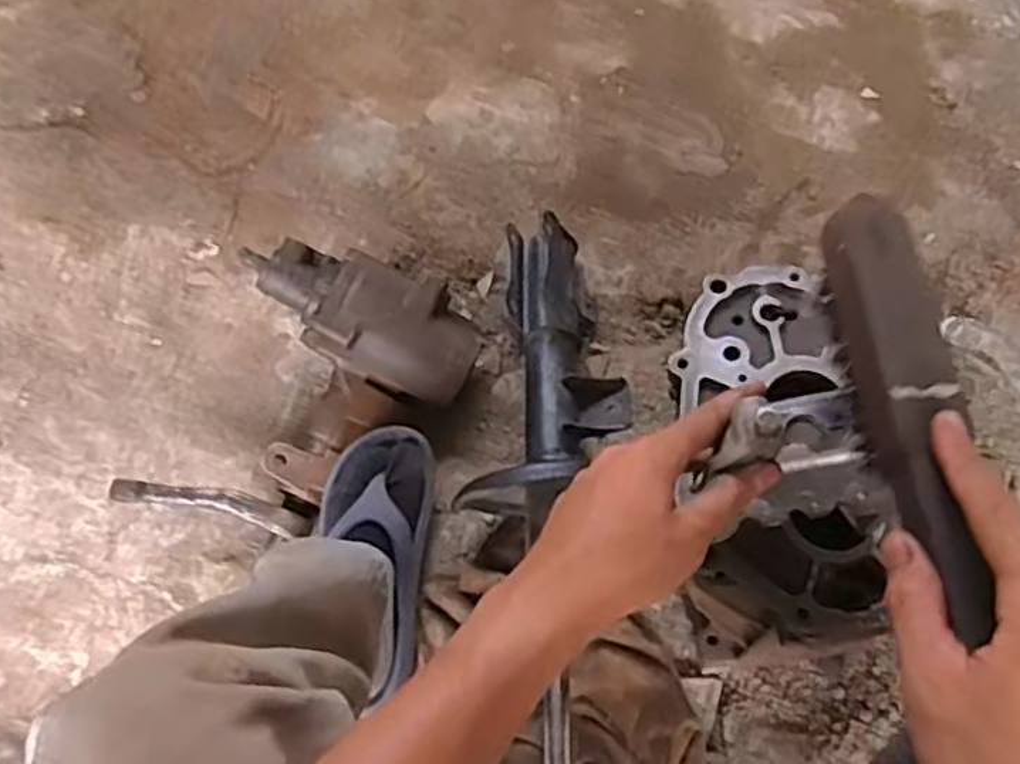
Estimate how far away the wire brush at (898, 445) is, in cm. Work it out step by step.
Edge pixels: (857, 194), (967, 650)
Physical span parallel to the image plane ≈ 19.1 cm
Span in pixels = √((967 - 857)² + (650 - 194)²) = 469 px
Focal length ≈ 870 px
Distance from the camera = focal length × physical span / span in pixels = 870 × 19.1 / 469 = 35.4 cm
